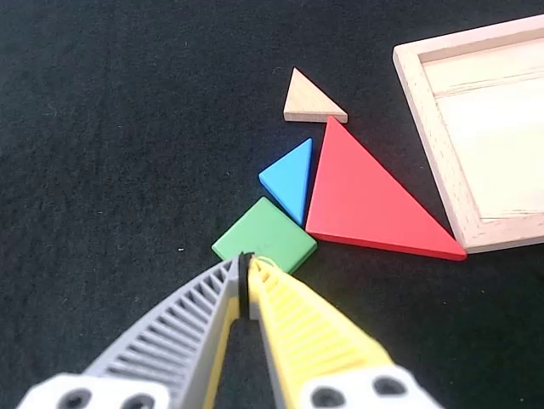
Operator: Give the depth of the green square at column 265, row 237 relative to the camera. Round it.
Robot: 7 inches
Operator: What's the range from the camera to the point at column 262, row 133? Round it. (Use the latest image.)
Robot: 8 inches
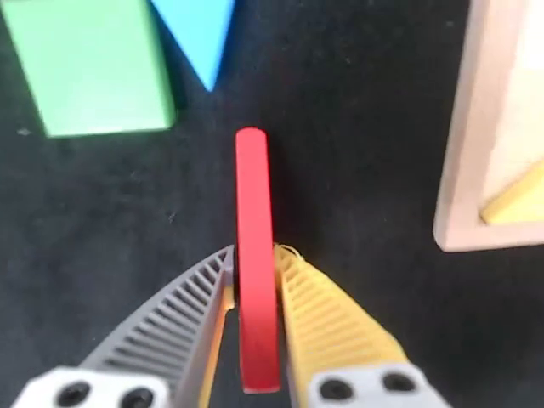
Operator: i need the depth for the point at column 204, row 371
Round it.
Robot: 4 inches
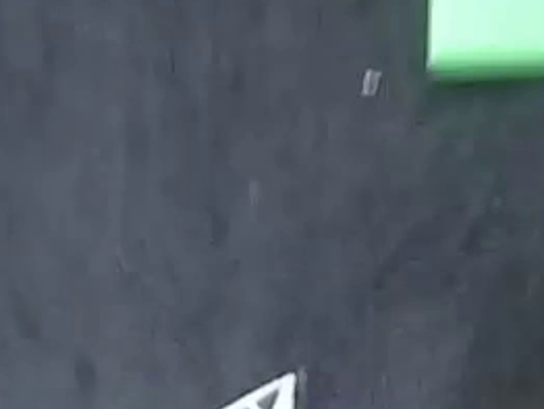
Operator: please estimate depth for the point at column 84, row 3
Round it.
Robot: 9 inches
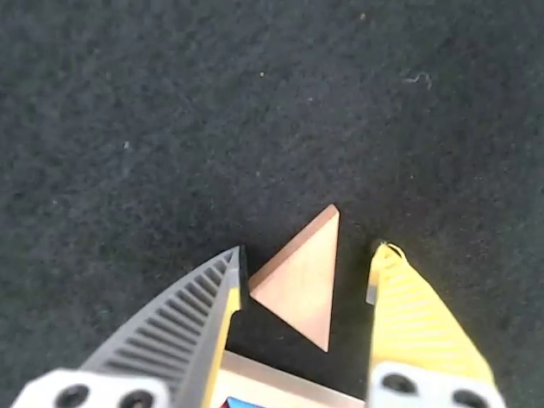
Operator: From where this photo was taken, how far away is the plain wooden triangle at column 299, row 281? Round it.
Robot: 5 inches
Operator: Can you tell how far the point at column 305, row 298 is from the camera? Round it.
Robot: 5 inches
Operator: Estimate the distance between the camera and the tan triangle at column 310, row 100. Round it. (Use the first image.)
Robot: 8 inches
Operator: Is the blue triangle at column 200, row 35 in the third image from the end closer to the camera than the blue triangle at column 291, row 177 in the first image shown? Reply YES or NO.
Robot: YES
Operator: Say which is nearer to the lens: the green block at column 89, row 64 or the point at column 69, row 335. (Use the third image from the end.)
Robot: The green block at column 89, row 64
